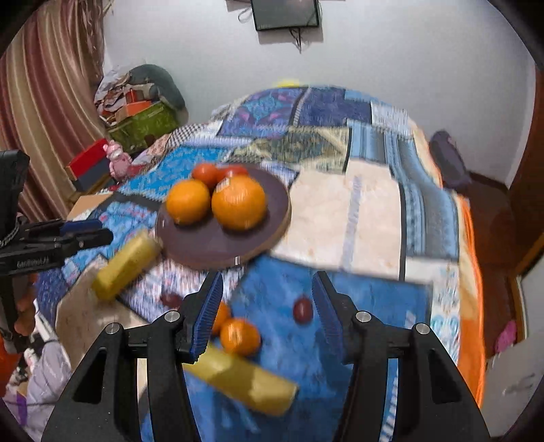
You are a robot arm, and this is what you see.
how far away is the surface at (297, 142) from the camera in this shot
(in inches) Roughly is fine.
Its depth is about 19 inches.

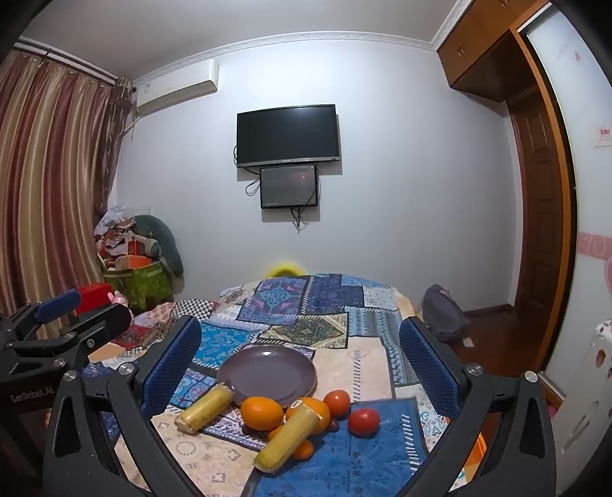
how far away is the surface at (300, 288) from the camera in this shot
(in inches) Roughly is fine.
Its depth is about 35 inches.

